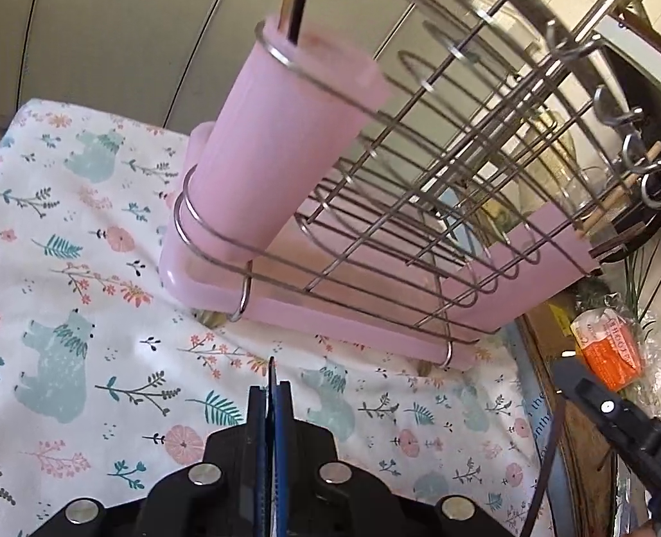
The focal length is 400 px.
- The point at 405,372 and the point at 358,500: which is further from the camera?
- That's the point at 405,372.
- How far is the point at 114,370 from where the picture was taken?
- About 178 mm.
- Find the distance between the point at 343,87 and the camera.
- About 137 mm.
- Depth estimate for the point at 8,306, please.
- Maybe 158 mm.
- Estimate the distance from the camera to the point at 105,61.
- I'd say 695 mm.
